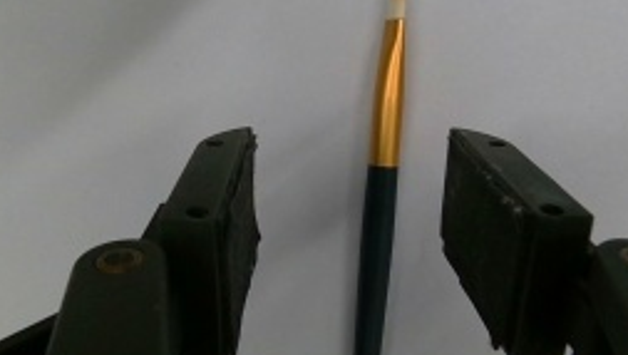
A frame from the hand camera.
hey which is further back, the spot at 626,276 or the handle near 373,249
the handle near 373,249
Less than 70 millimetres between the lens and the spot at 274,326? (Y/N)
N
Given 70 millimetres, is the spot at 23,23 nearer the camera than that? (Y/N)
N
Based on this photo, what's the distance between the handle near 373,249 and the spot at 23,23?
~103 millimetres
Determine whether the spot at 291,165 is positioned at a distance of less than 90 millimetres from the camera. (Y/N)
N
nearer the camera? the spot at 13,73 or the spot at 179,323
the spot at 179,323
